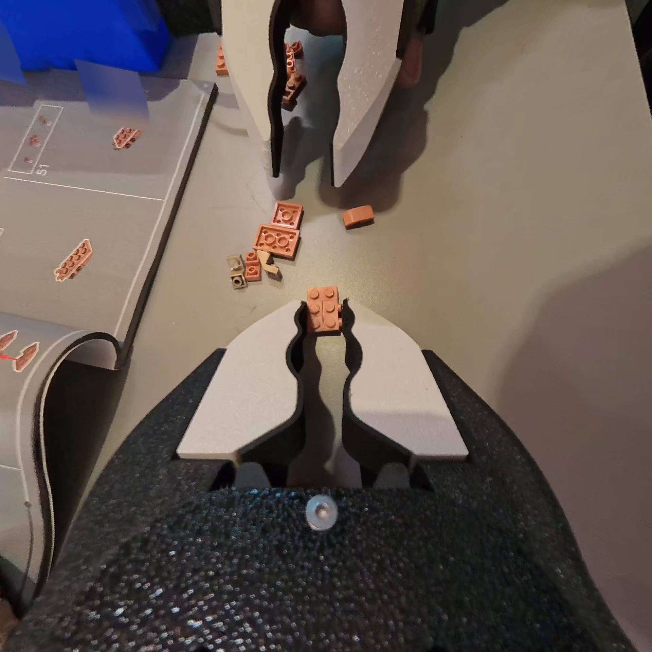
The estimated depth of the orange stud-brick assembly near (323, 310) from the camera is 0.143m.
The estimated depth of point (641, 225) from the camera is 0.146m.
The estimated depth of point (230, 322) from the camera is 0.151m.
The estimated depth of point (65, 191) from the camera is 0.174m.
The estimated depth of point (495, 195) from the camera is 0.156m.
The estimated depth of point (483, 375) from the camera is 0.136m.
